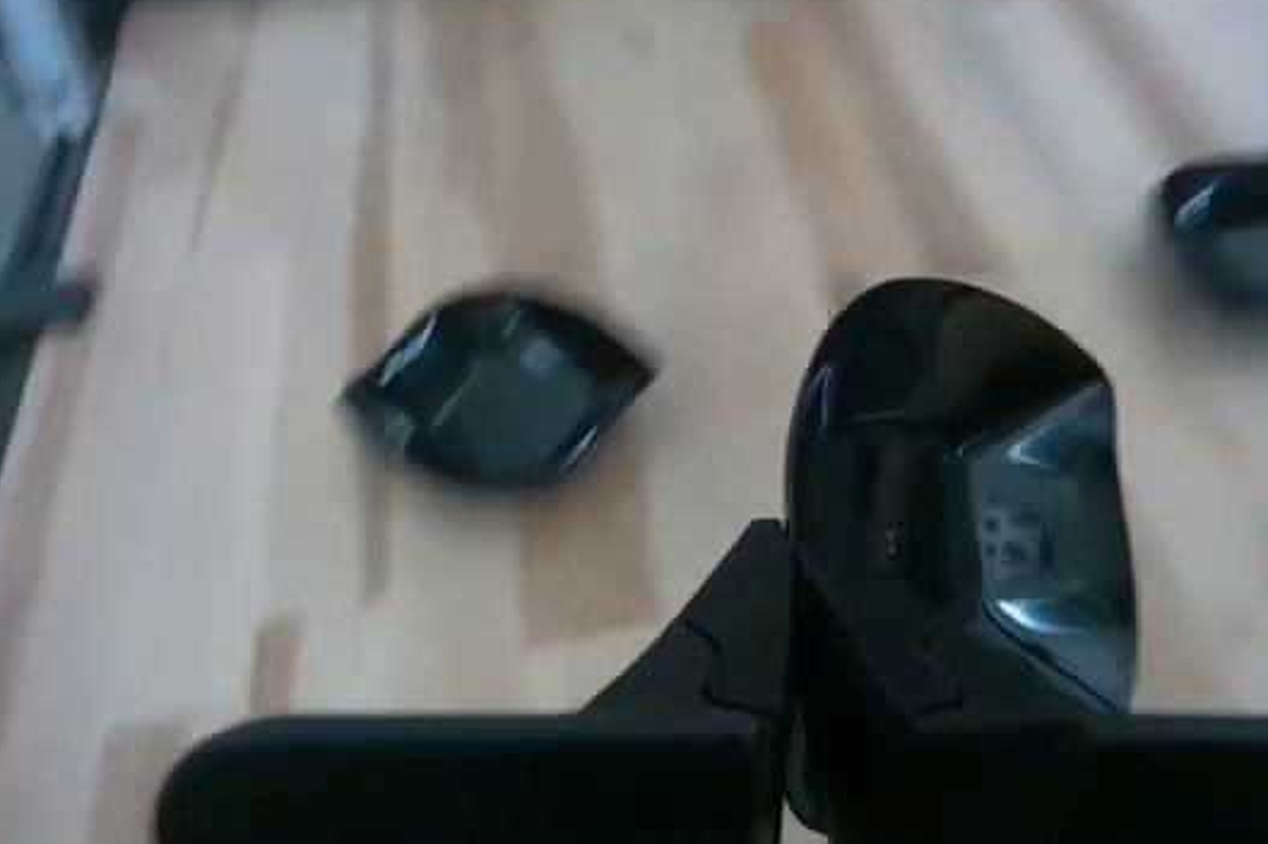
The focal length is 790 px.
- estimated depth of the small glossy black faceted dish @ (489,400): 0.272 metres
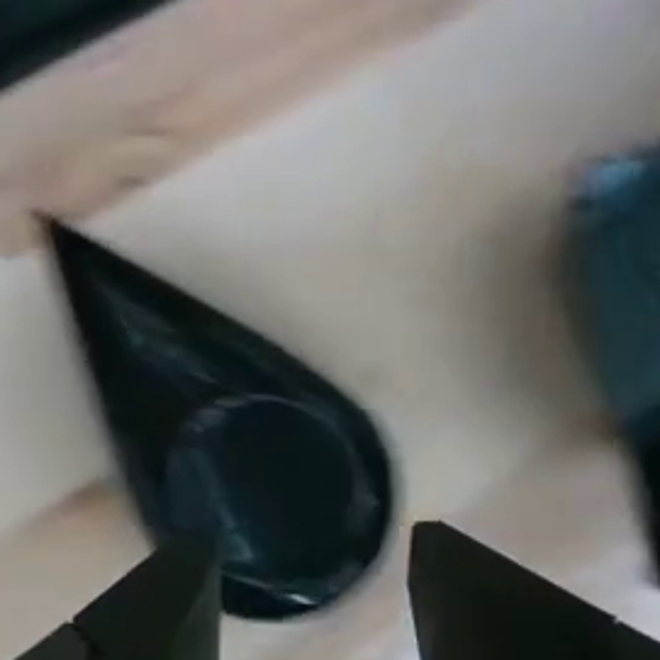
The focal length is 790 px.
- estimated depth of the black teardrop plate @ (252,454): 0.150 metres
